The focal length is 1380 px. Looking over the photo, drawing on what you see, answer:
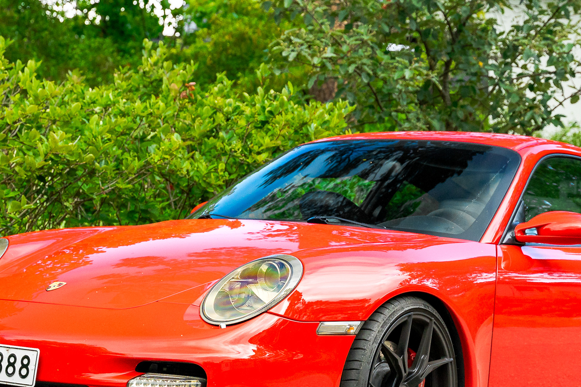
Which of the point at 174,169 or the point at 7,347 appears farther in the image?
the point at 174,169

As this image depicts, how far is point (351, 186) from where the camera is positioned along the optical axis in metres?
6.12

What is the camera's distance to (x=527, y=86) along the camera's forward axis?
1051cm

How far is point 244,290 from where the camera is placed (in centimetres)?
488

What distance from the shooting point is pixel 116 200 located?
24.0 ft

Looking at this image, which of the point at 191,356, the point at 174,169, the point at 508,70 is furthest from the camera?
the point at 508,70

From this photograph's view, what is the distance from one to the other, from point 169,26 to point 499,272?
128ft

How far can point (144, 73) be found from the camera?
824cm

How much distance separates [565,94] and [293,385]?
699 centimetres

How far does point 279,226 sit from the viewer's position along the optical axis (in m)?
5.69

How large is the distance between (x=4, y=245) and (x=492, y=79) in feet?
17.8

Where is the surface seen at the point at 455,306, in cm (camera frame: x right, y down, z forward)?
(64, 43, 530)

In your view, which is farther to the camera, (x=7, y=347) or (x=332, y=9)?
(x=332, y=9)

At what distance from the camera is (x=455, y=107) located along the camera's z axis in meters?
10.5

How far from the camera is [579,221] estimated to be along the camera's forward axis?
18.8ft

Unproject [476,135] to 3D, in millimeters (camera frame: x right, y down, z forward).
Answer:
(877, -272, 6560)

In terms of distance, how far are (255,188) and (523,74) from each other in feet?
14.9

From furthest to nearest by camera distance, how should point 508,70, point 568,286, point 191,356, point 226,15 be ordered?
point 226,15 → point 508,70 → point 568,286 → point 191,356

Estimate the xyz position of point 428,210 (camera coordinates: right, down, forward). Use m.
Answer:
(0.59, 0.07, 5.90)

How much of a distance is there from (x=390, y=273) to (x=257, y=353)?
689 mm

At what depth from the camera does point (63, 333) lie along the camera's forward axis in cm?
477

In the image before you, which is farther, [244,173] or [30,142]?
[244,173]

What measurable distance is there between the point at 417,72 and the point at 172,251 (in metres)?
5.00
